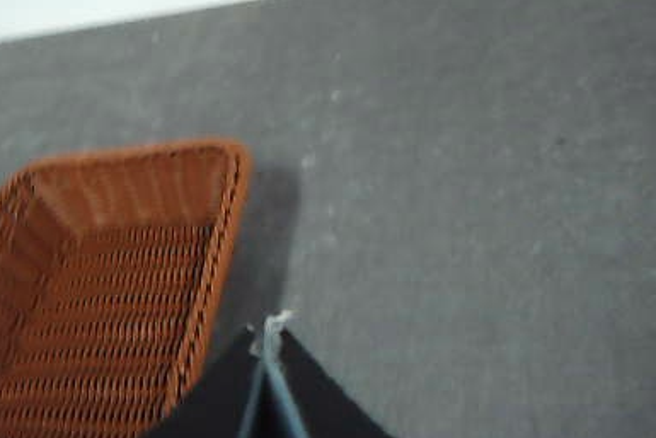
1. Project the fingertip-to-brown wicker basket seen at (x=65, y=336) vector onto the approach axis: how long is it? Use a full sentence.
For the fingertips to be even with the brown wicker basket, the arm must advance 33.8cm.
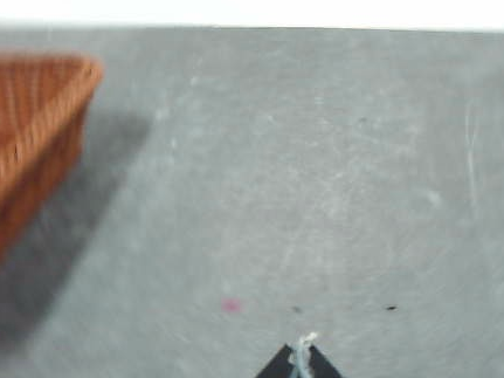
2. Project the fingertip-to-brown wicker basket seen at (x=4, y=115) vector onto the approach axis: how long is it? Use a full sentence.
For the fingertips to be even with the brown wicker basket, the arm must advance 32.1cm.
